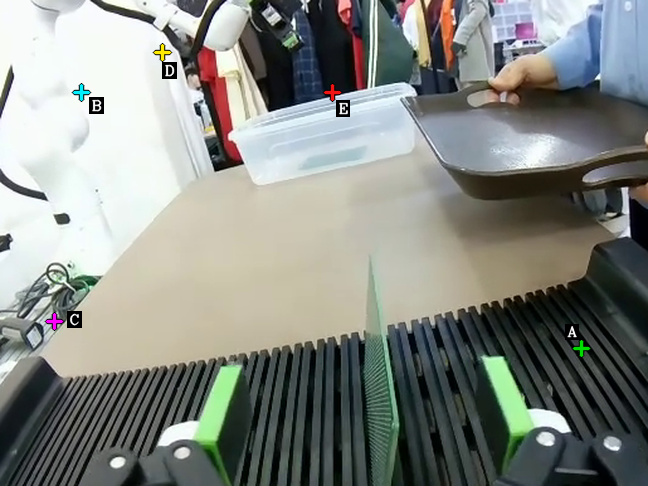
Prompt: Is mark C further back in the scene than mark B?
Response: No

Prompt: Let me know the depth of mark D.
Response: 1.95 meters

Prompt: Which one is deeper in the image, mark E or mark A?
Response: Mark E

